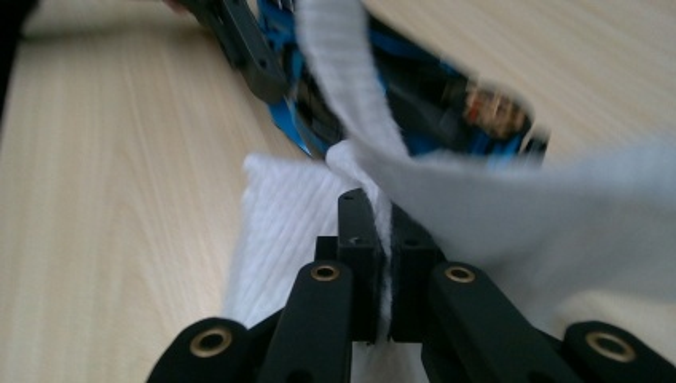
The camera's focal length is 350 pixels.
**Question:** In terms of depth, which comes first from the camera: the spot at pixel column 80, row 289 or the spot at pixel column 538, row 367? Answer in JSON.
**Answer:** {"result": "spot at pixel column 538, row 367"}

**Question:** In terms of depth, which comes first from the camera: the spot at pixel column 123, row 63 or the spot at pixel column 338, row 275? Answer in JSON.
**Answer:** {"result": "spot at pixel column 338, row 275"}

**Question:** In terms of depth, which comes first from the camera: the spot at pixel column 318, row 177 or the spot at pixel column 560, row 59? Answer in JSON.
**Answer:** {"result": "spot at pixel column 318, row 177"}

